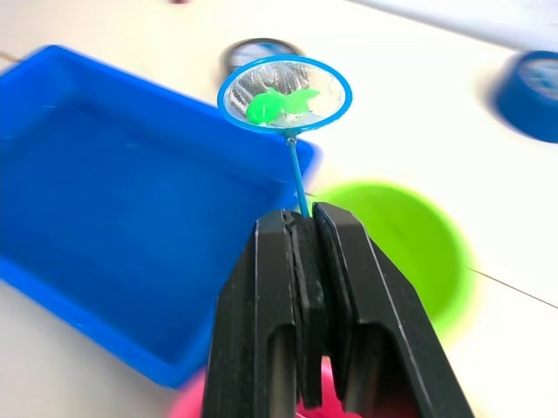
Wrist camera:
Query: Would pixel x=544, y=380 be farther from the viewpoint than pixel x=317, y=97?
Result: Yes.
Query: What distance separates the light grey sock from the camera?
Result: I'd need a view that shows the light grey sock, and this one doesn't.
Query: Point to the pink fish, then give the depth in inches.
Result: This photo doesn't show any pink fish.
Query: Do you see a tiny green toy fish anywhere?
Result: Yes.
